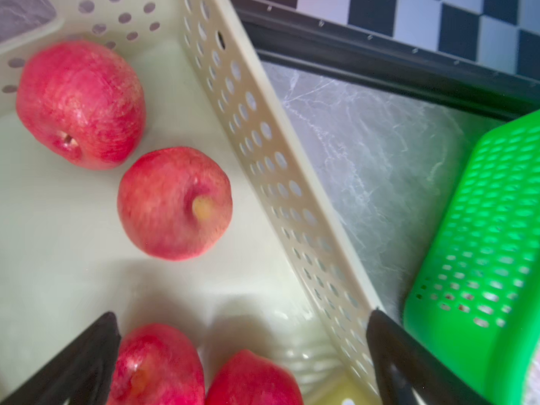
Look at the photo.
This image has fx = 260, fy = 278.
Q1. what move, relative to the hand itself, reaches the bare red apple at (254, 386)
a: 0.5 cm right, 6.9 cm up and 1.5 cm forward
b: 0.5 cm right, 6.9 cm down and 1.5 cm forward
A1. b

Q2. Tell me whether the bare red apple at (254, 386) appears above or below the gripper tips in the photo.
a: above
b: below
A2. b

